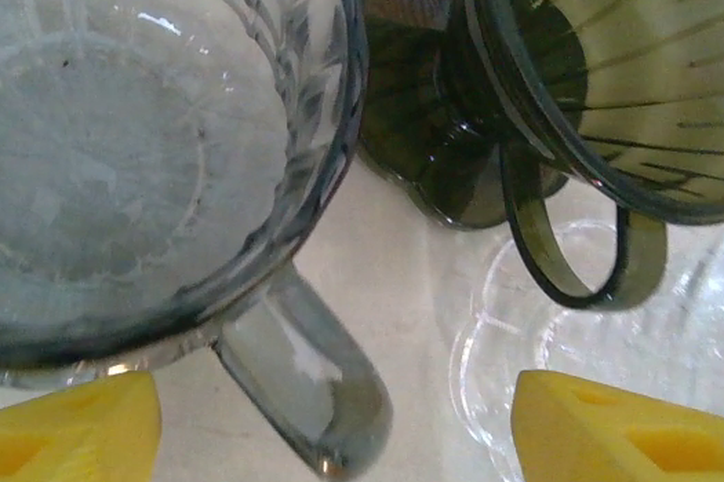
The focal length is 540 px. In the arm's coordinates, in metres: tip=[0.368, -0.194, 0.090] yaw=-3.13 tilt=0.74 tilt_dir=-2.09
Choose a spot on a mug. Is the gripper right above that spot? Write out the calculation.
Mug: at (105, 126)
Where the gripper would land: (335, 400)
Error right in the image ≈ -0.037 m
Error up in the image ≈ 0.063 m
Image right, in the arm's axes = (cos(yaw), sin(yaw)) = (cos(-3.13), sin(-3.13)) = (-1.000, -0.012)
Image up, in the arm's axes = (-sin(yaw), cos(yaw)) = (0.012, -1.000)
Move = error right × image right + error up × image up = -0.037 × (-1.000, -0.012) + 0.063 × (0.012, -1.000) = (0.038, -0.063) m
New position = tip + move = (0.368, -0.194) + (0.038, -0.063) = (0.406, -0.257) m
Length of the move = √(0.038² + (-0.063)²) = 0.074 m
Lined up (within 0.02 m)? 0.074 ≥ 0.02, so no
